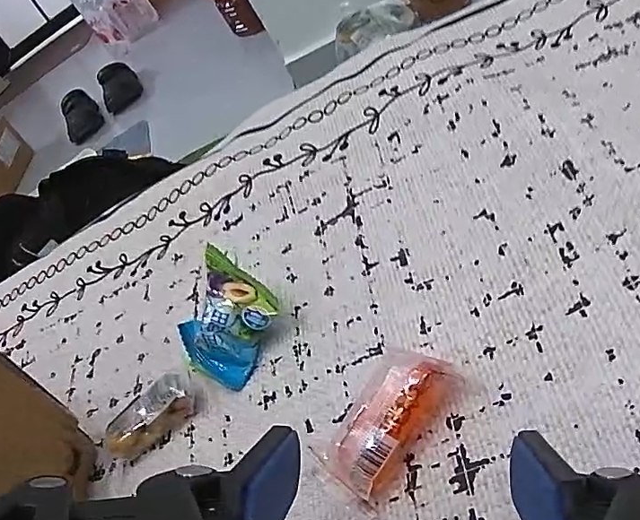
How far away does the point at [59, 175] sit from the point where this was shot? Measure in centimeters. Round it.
117 centimeters.
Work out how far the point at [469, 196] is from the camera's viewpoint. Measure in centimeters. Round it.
The depth is 30 centimeters.
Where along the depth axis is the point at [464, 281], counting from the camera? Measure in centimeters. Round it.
Close to 27 centimeters.
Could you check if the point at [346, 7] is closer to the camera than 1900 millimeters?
Yes
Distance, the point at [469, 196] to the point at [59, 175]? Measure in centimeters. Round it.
Somewhere around 104 centimeters.
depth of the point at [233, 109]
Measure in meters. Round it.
1.53 meters from the camera.
